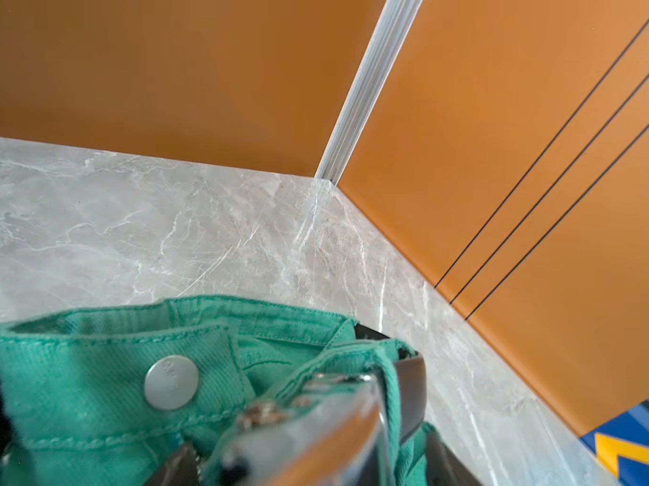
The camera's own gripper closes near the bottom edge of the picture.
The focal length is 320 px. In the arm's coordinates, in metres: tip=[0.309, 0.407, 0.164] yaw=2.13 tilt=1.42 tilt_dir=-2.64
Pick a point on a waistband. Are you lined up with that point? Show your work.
Waistband: pixel (88, 393)
Spot straight below the gripper: below the image
Error right in the image ≈ -0.071 m
Error up in the image ≈ 0.017 m
Image right, in the arm's axes = (cos(yaw), sin(yaw)) = (cos(2.13), sin(2.13)) = (-0.531, 0.848)
Image up, in the arm's axes = (-sin(yaw), cos(yaw)) = (-0.848, -0.531)
Move = error right × image right + error up × image up = -0.071 × (-0.531, 0.848) + 0.017 × (-0.848, -0.531) = (0.023, -0.069) m
Goal = tip + move = (0.309, 0.407) + (0.023, -0.069) = (0.332, 0.338) m
Length of the move = √(0.023² + (-0.069)²) = 0.073 m
Lined up (within 0.02 m)? 0.073 ≥ 0.02, so no
